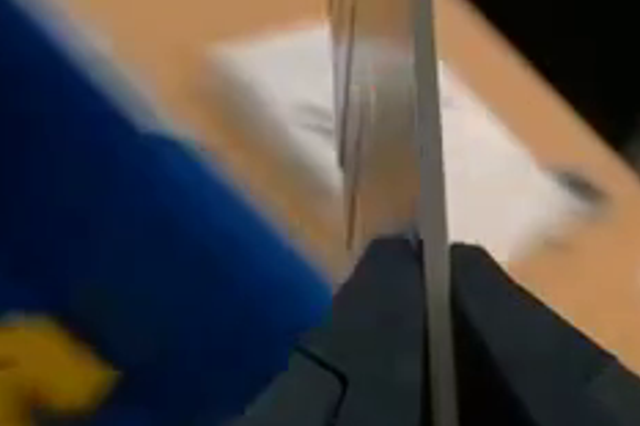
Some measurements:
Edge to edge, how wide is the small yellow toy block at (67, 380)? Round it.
It's about 4 centimetres across.
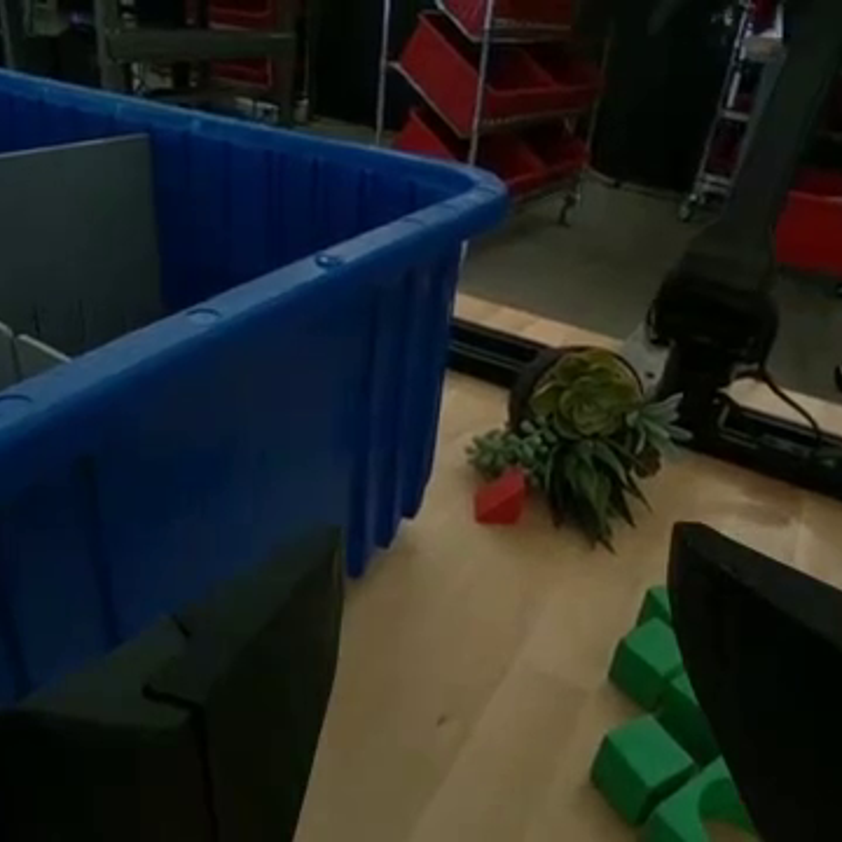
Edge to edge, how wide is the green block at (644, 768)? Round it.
It's about 4 centimetres across.
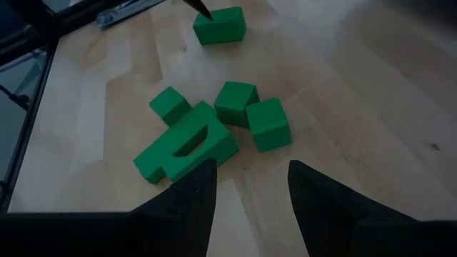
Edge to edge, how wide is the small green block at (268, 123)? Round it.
It's about 3 centimetres across.
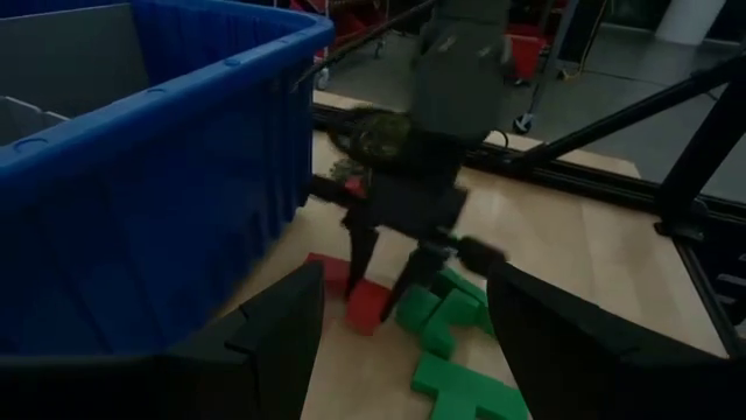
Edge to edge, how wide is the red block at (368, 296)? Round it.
It's about 3 centimetres across.
